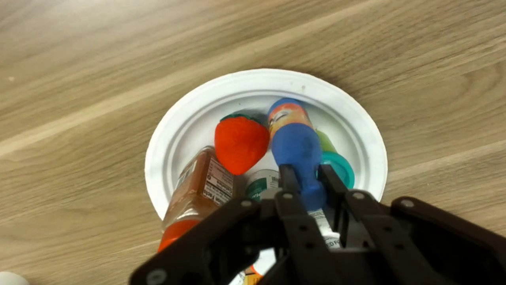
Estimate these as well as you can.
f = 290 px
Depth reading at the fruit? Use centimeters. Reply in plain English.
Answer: The fruit is at a depth of 22.0 centimetres.
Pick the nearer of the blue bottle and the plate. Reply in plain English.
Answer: Comparing how far the blue bottle and the plate are from the camera, the nearer is the blue bottle.
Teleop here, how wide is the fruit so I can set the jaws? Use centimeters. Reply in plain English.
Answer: The real width of the fruit is roughly 4.3 centimetres.
